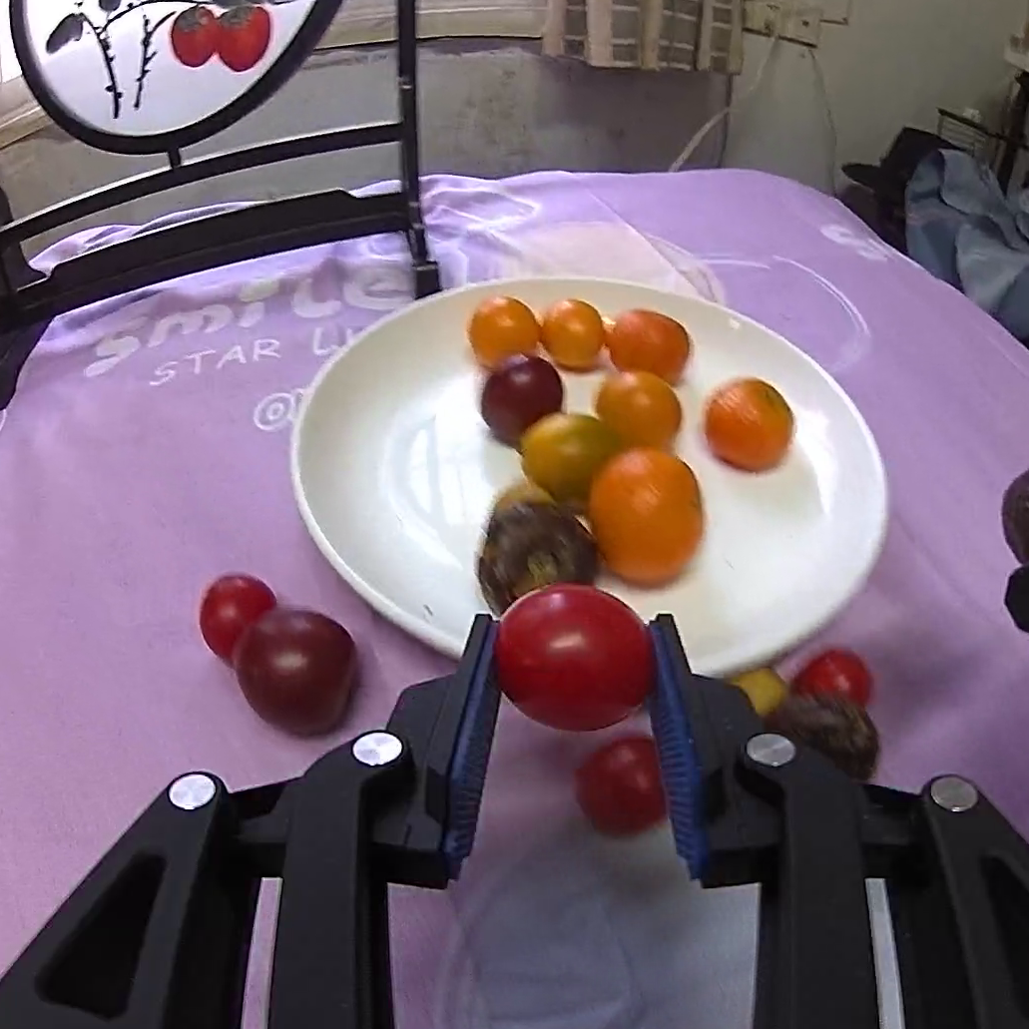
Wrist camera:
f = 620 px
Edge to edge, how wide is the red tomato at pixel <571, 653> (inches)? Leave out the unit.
1.1
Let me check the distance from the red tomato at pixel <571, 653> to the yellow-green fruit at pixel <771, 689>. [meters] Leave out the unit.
0.109
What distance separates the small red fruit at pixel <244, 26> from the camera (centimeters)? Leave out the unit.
25.9
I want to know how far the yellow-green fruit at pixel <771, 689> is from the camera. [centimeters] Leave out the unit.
18.3
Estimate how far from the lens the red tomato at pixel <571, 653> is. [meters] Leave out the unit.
0.103
